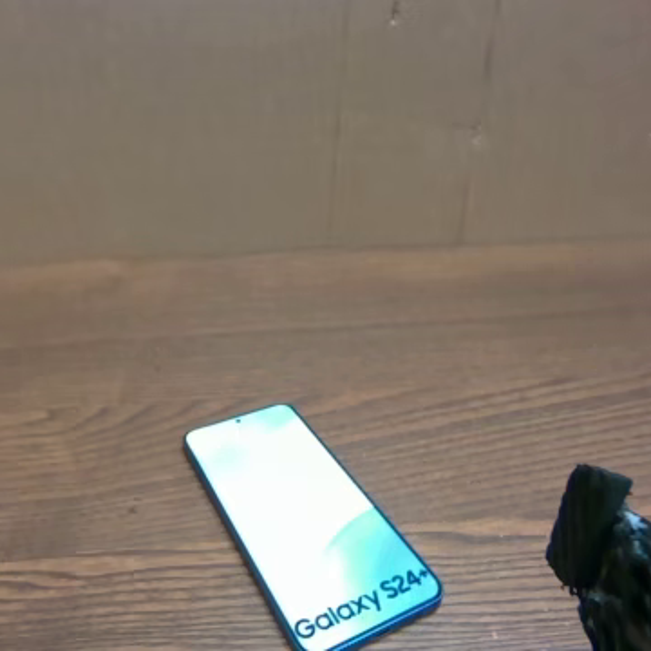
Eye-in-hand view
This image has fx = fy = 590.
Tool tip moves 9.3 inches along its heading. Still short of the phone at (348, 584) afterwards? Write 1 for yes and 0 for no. 0
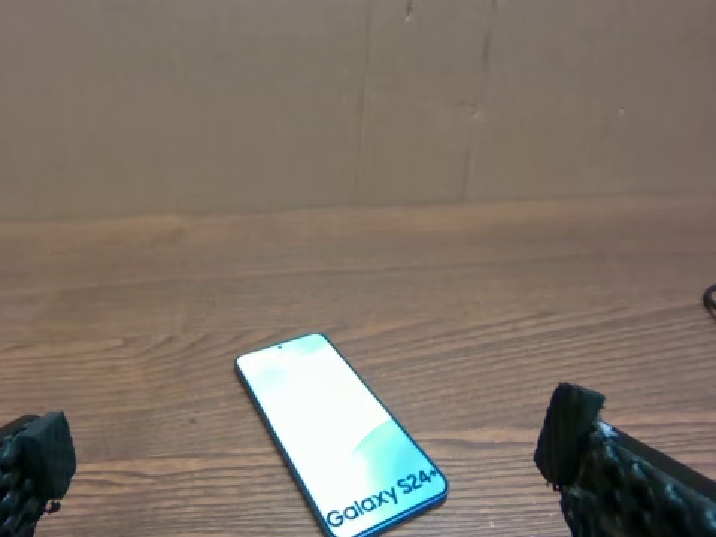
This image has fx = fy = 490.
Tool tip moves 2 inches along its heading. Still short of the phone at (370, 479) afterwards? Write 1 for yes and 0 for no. 1
